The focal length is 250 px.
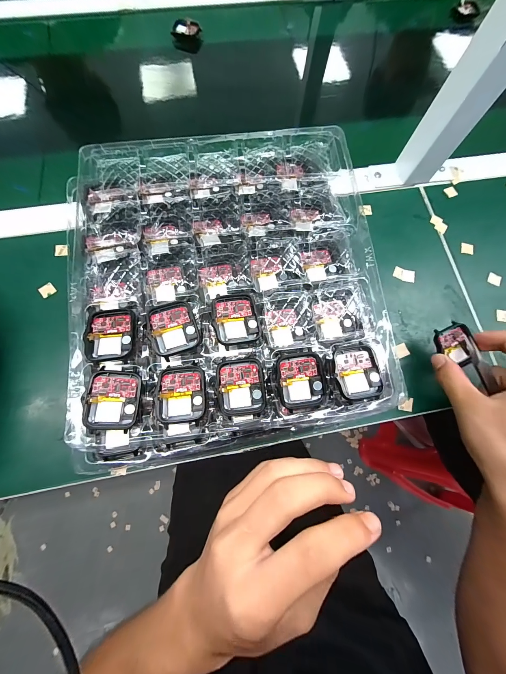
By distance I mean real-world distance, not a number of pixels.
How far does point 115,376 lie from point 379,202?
0.386 m

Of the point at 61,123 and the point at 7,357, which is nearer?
the point at 7,357

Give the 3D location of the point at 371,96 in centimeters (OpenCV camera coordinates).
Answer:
(47.6, -96.8, 100.9)

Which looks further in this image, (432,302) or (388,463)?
(388,463)

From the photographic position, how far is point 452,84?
26.7cm

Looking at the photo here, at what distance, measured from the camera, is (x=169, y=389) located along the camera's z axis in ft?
0.653

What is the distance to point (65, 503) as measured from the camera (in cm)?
84.3

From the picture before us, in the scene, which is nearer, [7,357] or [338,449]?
[7,357]

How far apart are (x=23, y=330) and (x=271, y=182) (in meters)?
0.328

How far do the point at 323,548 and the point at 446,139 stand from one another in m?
0.432

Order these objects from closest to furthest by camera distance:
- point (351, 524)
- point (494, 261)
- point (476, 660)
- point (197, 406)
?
point (351, 524), point (197, 406), point (476, 660), point (494, 261)

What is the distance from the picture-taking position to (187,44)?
43.4 cm

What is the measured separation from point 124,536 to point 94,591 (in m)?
0.160

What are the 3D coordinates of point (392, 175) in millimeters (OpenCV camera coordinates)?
(199, -230, 356)

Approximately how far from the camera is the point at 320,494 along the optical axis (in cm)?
14.4

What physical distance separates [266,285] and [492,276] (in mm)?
315

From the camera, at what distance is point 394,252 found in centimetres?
32.9

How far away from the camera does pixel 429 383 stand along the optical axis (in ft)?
0.971

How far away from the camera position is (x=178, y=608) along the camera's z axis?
0.183 m

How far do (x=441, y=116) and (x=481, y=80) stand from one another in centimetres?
4.1

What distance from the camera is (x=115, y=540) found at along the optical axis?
821mm

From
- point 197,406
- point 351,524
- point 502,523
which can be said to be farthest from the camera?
point 502,523

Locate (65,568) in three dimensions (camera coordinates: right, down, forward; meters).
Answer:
(-0.604, 0.746, 0.808)
